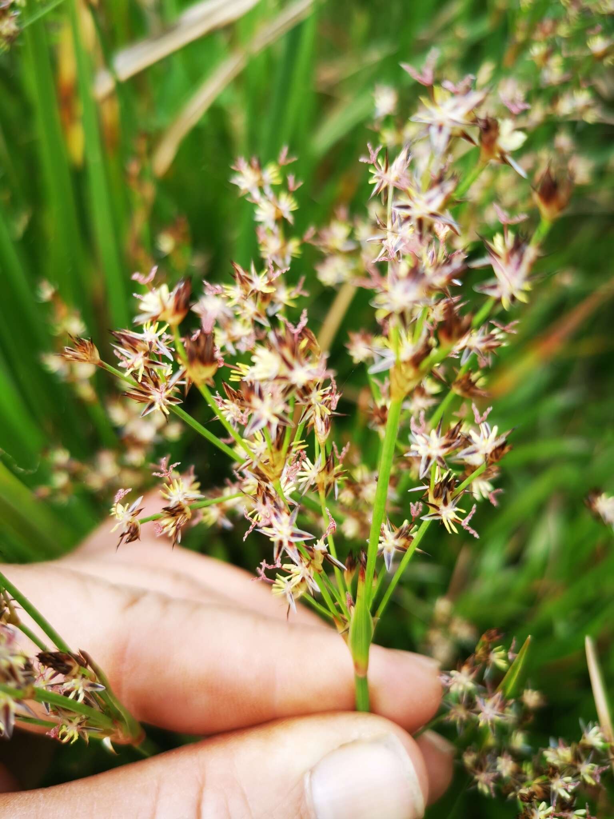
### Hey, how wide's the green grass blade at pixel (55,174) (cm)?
I'd estimate 0.6 centimetres.

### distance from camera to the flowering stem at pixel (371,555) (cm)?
Close to 9.8 centimetres.

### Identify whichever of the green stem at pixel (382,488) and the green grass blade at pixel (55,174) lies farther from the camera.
The more distant is the green grass blade.

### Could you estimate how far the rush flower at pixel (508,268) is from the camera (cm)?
Maybe 8.8 centimetres.

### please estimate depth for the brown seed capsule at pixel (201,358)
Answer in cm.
Looks like 9.3 centimetres.

